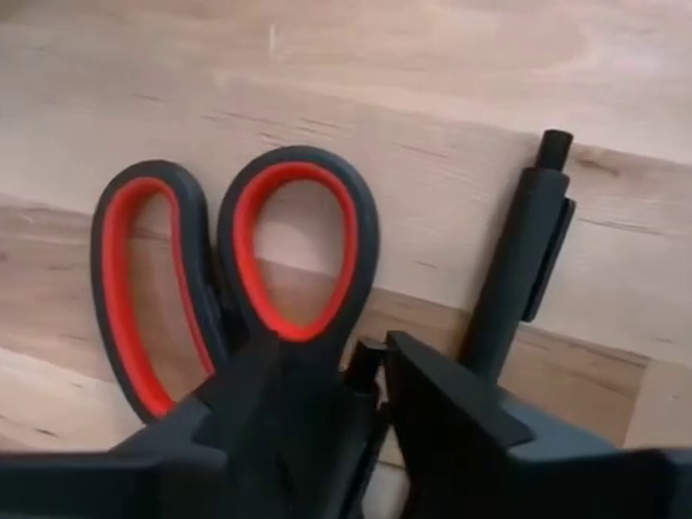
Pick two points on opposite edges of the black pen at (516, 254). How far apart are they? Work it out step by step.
Real span ≈ 1.3 cm
Endpoints: (497, 247), (552, 267)
Span in pixels = √((552 − 497)² + (267 − 247)²) = 59 px
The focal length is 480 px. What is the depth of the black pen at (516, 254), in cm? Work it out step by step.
Depth = focal length × real span ÷ span in pixels = 480 × 1.3 ÷ 59 = 10.6 cm
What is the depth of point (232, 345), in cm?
12.1
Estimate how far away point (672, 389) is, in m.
0.110
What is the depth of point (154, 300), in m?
0.131
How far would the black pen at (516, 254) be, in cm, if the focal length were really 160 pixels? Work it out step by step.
Depth = focal length × real span ÷ span in pixels = 160 × 1.3 ÷ 59 = 3.5 cm
